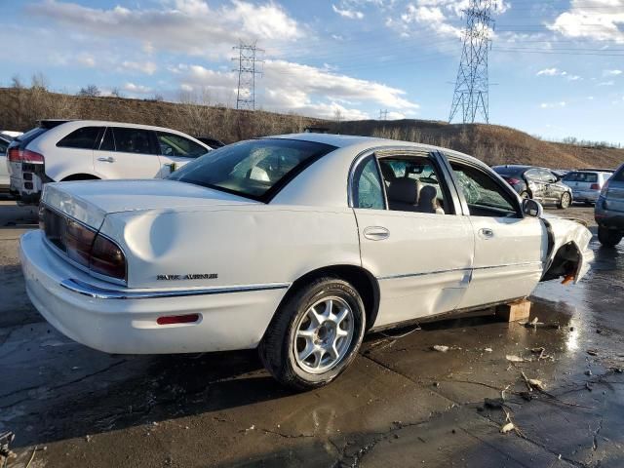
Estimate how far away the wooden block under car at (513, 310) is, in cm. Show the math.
Edge pixels: (495, 314), (530, 308)
Physical size: about 34.9 cm
Size in pixels = sqrt((530 - 495)^2 + (314 - 308)^2) = 36 px
Focal length: about 520 px
Depth = focal length * physical size / size in pixels = 520 * 34.9 / 36 = 504.1 cm
